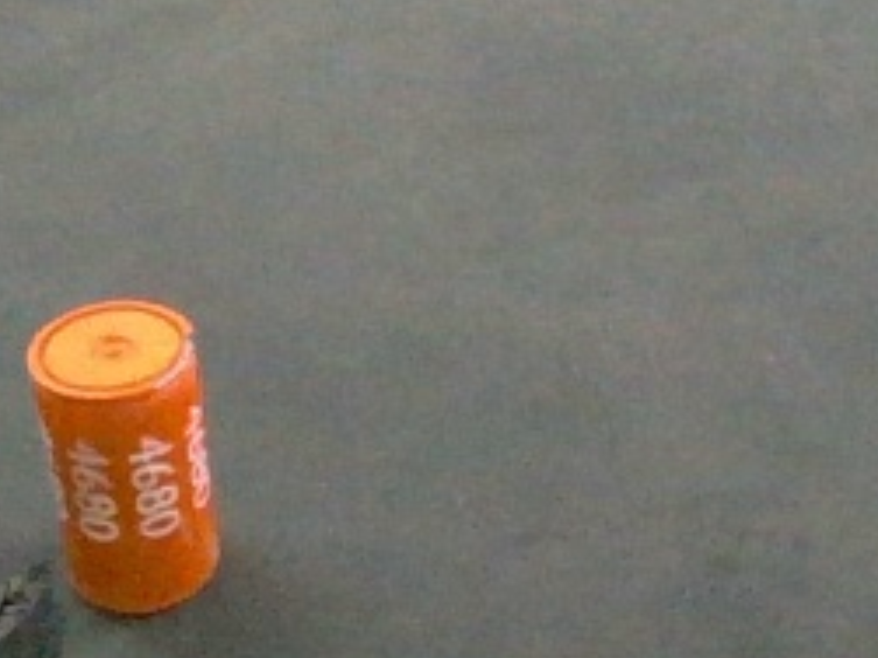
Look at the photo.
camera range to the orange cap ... 14.9 in.
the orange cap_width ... 1.6 in.
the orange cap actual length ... 3.6 in.
